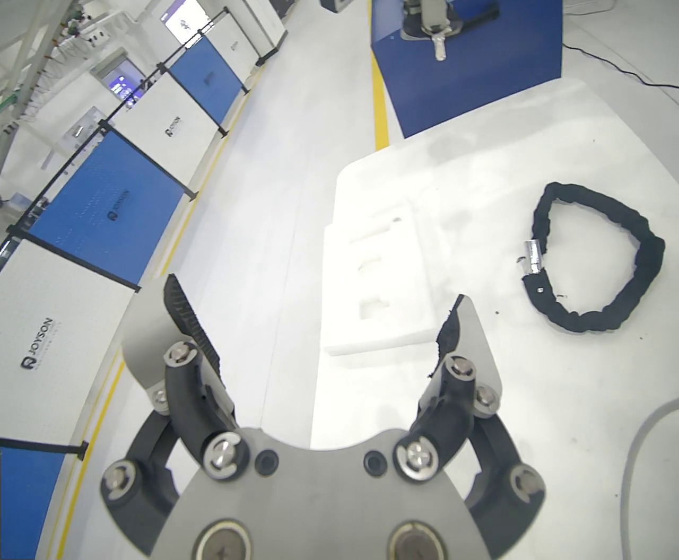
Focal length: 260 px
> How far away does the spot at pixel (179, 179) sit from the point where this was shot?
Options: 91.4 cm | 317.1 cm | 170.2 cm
317.1 cm
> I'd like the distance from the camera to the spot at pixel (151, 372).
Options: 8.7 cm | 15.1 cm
8.7 cm
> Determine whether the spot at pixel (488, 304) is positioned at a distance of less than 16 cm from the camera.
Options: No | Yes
No
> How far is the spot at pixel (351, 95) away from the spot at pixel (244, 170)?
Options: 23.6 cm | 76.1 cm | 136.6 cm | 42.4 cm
136.6 cm
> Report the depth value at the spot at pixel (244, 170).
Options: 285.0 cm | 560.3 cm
285.0 cm
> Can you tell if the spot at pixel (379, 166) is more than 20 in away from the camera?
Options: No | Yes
Yes
